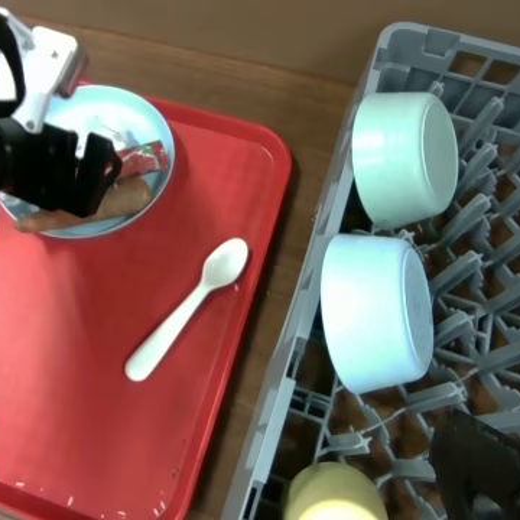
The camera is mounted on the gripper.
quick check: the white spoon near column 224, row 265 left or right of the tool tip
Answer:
Right.
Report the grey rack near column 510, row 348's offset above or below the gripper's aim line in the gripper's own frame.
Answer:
Down by 14.8 centimeters.
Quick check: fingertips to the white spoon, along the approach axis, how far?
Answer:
32.1 centimeters.
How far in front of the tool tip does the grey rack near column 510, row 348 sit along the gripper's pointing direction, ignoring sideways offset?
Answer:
23.7 centimeters.
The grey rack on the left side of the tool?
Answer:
No.
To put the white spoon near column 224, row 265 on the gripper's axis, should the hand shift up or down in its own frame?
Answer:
Down.
